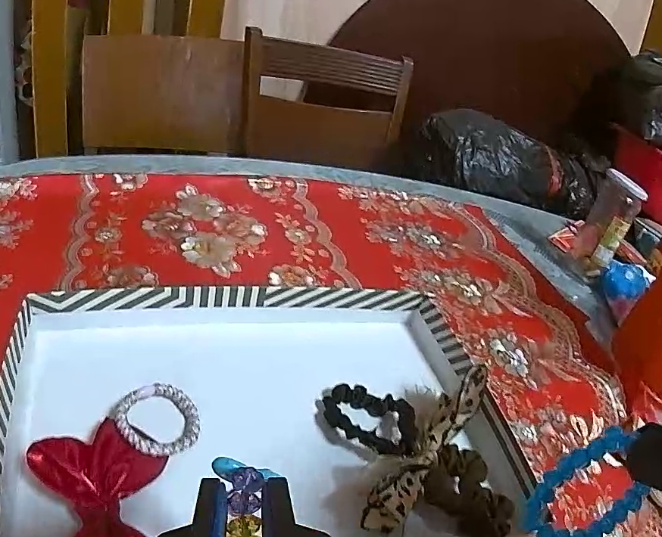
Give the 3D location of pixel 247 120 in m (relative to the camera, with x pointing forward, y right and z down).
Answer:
(0.946, -0.163, -0.319)

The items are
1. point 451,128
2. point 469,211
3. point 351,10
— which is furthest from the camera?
point 351,10

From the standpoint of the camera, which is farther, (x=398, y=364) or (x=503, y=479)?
(x=398, y=364)

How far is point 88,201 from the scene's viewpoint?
0.476 meters

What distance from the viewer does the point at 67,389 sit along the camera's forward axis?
0.873ft

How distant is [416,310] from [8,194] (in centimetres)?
47.0

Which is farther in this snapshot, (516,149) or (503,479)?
(516,149)

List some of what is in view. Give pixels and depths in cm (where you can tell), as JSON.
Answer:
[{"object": "red satin bow", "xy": [102, 485], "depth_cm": 20.3}, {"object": "blue scrunchie", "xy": [583, 489], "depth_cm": 32.2}, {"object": "black scrunchie", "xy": [360, 414]}, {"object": "pale braided ring", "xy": [159, 419]}, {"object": "leopard-print bow", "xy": [428, 463], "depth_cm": 27.6}, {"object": "brown scrunchie", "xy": [469, 493], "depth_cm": 26.1}]

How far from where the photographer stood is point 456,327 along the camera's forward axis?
45.2 cm

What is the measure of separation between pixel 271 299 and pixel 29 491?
22.4cm

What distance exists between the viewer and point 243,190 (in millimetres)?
568

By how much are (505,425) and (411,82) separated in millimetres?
1014

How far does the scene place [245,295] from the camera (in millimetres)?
350

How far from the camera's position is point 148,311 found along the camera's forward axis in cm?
32.6

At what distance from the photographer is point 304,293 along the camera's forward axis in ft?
1.209

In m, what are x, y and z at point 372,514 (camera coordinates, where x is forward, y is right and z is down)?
(0.234, 0.027, 0.135)

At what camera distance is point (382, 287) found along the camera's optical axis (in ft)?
1.544
